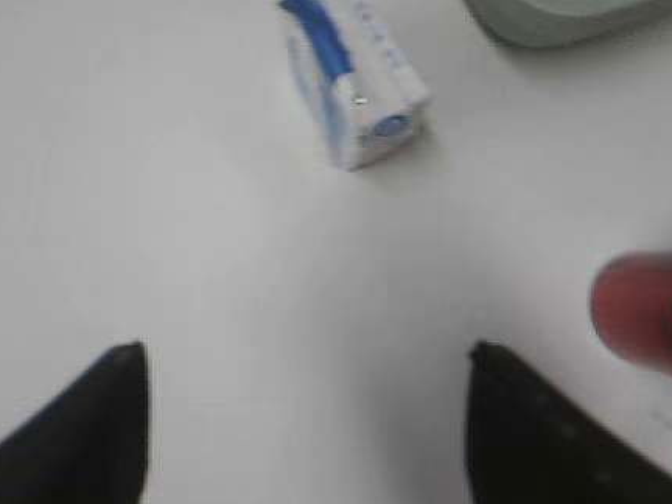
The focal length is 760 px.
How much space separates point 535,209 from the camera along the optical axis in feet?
1.296

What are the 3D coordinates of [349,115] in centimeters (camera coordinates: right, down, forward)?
(0.5, -5.1, 28.2)

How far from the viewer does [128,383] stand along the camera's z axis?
0.107 metres

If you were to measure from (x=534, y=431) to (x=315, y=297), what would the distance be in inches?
11.73

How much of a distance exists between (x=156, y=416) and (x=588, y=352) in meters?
0.219

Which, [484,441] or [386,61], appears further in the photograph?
[386,61]

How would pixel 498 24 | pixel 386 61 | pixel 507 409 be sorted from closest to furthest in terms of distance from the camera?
pixel 507 409, pixel 386 61, pixel 498 24

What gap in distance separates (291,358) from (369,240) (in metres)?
0.072

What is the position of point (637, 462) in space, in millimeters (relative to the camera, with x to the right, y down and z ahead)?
(33, 23, 89)

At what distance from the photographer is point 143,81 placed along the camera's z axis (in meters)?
0.390

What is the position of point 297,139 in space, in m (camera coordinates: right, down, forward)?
(-0.020, -0.059, 0.392)

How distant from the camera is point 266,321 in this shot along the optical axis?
1.279 feet

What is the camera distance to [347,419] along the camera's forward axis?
391 millimetres

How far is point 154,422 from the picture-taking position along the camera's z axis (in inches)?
15.27

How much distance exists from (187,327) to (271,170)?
91 millimetres

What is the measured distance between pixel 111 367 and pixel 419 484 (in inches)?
12.25

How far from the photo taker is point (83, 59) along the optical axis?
1.278 ft

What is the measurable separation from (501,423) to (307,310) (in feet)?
0.941

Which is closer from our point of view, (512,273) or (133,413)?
(133,413)

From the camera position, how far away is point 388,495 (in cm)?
39.2

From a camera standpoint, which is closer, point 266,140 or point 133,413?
point 133,413

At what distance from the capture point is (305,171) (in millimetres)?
392

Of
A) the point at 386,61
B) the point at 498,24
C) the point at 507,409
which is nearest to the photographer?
the point at 507,409
